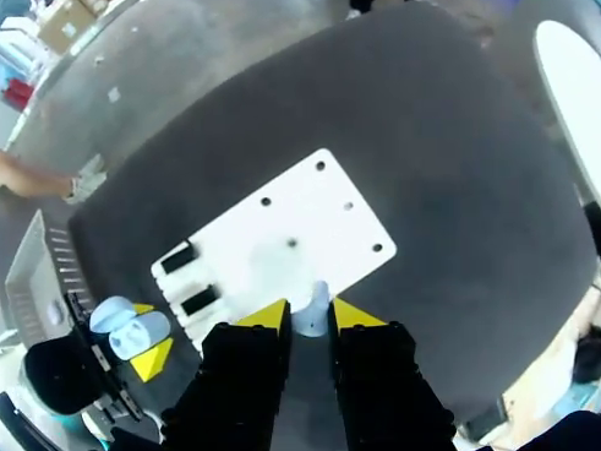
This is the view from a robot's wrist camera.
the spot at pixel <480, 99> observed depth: 296 mm
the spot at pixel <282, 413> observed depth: 297 mm
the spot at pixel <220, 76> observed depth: 1148 mm
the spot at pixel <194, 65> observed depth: 1178 mm
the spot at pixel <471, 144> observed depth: 296 mm
